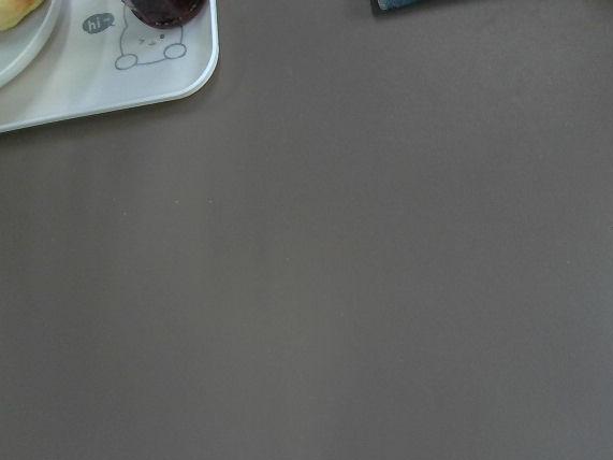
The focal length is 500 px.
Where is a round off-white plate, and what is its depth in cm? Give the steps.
Location: (23, 42)
Edge pixels: (15, 27), (39, 51)
Apparent size = sqrt((39 - 15)^2 + (51 - 27)^2) = 34 px
Physical size ≈ 2.6 cm
Distance from the camera = focal length * physical size / apparent size = 500 * 2.6 / 34 = 38.2 cm
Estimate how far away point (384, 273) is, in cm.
32.1
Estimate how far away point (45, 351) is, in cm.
36.4
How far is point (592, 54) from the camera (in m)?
0.310
